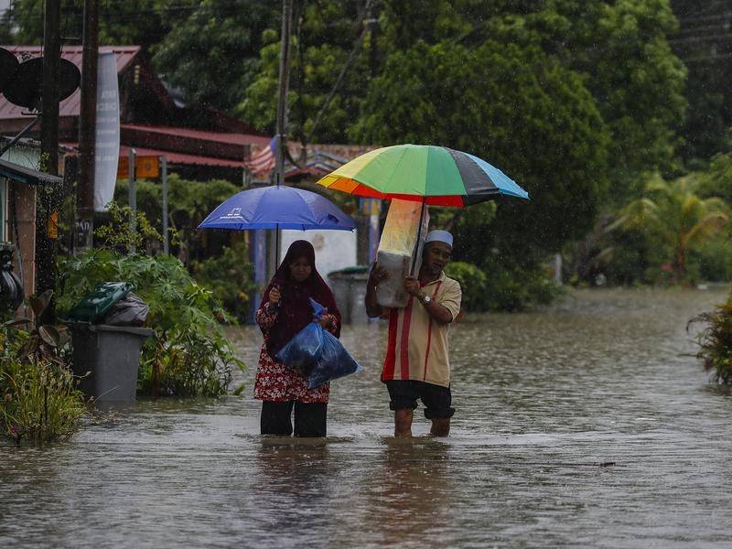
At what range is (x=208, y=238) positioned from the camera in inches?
1240

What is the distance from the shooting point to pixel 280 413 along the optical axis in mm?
10375

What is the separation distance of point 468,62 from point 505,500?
86.4 feet

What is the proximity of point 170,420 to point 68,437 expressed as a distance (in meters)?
1.78

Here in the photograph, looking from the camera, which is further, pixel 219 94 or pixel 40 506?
pixel 219 94

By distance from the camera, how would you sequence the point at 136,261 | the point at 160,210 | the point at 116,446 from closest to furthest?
the point at 116,446
the point at 136,261
the point at 160,210

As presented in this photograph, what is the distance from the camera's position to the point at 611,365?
62.4ft

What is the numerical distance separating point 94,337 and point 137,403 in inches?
29.9

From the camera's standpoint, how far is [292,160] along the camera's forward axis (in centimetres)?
2756

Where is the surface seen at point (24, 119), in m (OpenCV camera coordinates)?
(-5.91, -2.68, 25.91)

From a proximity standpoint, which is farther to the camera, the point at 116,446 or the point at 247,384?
the point at 247,384

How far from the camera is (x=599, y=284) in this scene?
189 feet

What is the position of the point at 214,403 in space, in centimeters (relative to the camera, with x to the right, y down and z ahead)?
(-136, 116, 1341)

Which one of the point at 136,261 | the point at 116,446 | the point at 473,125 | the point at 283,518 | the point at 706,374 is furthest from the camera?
the point at 473,125

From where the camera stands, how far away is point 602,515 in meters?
7.53

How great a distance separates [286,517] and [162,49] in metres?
36.6

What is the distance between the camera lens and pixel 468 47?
1586 inches

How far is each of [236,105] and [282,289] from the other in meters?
33.3

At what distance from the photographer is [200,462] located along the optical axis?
9297 mm

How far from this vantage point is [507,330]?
27.2 m

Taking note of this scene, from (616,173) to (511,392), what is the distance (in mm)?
37907

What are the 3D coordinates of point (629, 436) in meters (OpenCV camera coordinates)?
(1.96, 1.21, 11.12)

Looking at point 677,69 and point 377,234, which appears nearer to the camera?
point 377,234
